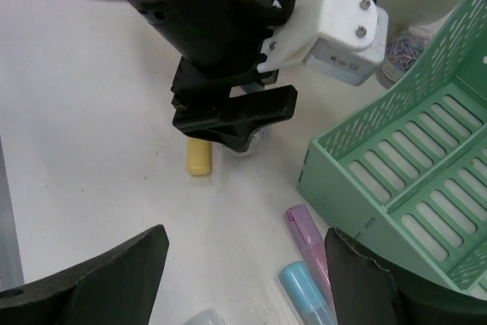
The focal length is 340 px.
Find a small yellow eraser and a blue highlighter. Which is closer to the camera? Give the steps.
Small yellow eraser: pixel (199, 150), depth ≈ 35.5 cm
Blue highlighter: pixel (315, 313), depth ≈ 29.1 cm
Comparison: 29.1 < 35.5
Answer: blue highlighter
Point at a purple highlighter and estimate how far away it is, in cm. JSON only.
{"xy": [304, 231], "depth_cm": 32.3}
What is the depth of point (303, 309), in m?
0.295
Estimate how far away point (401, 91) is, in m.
0.331
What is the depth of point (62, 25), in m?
0.455
